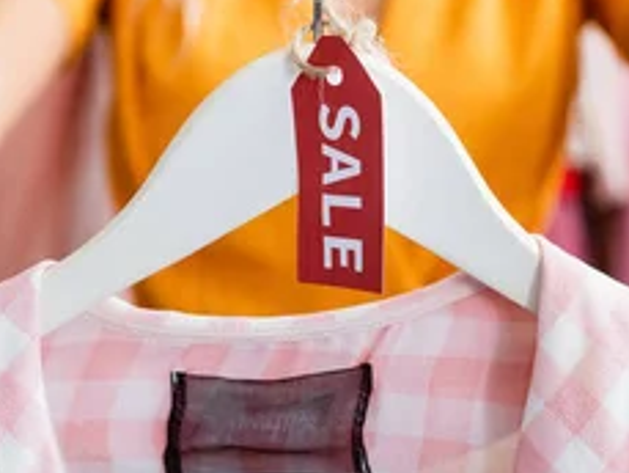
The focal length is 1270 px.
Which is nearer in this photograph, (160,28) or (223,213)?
(223,213)

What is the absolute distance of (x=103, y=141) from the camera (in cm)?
87

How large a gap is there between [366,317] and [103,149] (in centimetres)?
41

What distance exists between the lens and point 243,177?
19.7 inches

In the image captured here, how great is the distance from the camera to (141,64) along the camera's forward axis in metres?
0.76

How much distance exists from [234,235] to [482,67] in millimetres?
175

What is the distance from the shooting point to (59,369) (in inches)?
20.7

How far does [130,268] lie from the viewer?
20.1 inches

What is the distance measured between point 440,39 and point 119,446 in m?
0.29

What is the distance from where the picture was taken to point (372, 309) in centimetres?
53

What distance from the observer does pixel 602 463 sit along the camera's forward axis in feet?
1.58

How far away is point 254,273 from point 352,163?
0.17 metres

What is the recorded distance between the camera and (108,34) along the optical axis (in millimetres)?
832

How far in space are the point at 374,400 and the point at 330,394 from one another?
0.02 metres

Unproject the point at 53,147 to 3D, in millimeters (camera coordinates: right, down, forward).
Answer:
(-187, -64, 906)

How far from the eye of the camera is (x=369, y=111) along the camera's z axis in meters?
0.48

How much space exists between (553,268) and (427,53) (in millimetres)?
215

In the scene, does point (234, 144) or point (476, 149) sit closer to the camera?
point (234, 144)

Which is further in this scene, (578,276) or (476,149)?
(476,149)

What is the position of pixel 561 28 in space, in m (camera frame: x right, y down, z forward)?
(0.15, -0.12, 0.75)

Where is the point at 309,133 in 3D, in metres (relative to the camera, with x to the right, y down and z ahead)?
(0.00, -0.04, 0.49)
